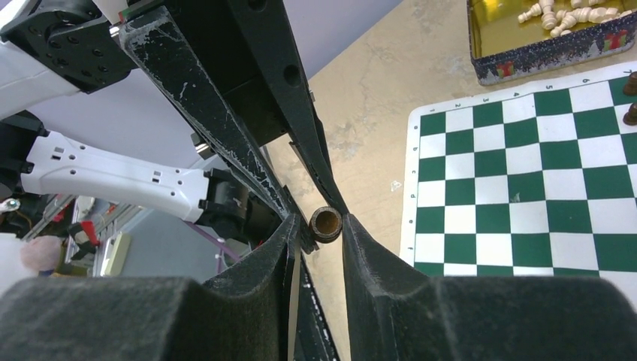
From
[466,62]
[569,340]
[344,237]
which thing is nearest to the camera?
[569,340]

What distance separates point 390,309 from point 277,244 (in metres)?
0.060

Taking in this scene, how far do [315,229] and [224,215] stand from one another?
12.93 inches

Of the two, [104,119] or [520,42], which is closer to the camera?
[520,42]

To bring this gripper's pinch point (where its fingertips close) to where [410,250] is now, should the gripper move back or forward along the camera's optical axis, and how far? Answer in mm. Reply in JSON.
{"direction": "forward", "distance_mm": 274}

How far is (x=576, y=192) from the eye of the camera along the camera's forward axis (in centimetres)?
35.0

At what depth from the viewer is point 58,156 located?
366mm

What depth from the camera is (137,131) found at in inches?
26.85

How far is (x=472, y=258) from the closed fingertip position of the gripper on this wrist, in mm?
297

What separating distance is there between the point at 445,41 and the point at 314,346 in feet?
1.665

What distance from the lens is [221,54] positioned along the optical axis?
151 mm

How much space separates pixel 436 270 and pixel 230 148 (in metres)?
0.330

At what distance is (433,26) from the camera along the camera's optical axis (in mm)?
559

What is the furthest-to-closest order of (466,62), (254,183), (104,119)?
1. (104,119)
2. (466,62)
3. (254,183)

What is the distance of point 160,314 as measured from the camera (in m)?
0.032

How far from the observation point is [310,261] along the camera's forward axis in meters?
0.503

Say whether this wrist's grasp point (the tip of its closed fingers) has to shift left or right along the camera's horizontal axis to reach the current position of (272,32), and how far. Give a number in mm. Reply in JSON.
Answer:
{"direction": "left", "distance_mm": 20}

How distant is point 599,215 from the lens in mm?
331

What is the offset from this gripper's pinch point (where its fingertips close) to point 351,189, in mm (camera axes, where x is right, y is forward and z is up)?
(45, 366, 10)

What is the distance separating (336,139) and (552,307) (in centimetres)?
55.3

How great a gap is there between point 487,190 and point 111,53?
1.318 ft

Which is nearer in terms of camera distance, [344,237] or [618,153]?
[344,237]

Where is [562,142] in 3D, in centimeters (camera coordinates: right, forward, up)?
(27.7, 37.6, 5.0)

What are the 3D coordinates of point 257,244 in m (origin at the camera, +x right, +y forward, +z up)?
(-0.112, 0.544, -0.097)

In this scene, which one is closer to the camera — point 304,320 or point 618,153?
point 618,153

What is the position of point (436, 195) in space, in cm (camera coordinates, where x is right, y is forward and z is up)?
(14.9, 43.5, -1.3)

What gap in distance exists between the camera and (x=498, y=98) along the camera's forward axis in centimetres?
44.2
